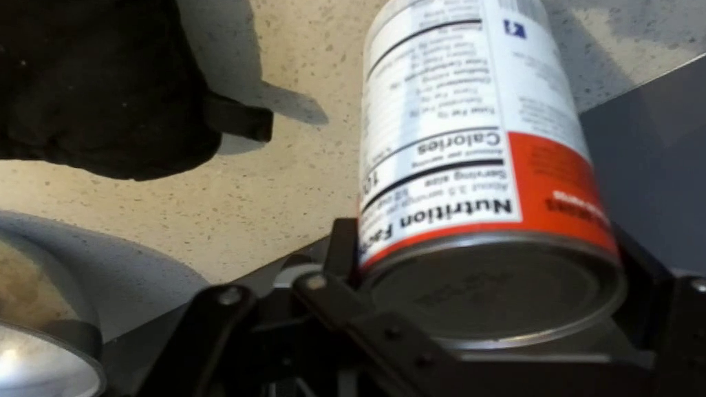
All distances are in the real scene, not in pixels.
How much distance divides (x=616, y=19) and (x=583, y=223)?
0.453 feet

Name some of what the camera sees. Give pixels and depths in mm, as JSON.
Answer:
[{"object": "tin", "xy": [442, 109], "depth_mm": 138}]

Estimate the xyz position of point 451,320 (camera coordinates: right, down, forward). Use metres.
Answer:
(0.030, 0.037, 0.151)

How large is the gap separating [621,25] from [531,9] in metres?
0.075

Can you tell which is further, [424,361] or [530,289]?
[530,289]

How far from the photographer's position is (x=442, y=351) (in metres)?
0.089

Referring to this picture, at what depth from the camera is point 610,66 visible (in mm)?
233

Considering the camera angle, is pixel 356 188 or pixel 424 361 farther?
pixel 356 188

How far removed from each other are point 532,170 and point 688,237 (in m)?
0.128

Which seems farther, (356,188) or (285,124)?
(356,188)

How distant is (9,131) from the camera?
0.688 feet

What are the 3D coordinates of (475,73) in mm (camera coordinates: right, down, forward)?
(35, -36, 142)

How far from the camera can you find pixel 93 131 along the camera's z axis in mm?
198

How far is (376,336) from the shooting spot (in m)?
0.092

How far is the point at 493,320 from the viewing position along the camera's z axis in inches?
5.93

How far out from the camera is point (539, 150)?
12.8 cm

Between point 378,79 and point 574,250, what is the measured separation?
83 mm

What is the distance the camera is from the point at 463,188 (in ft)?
0.402
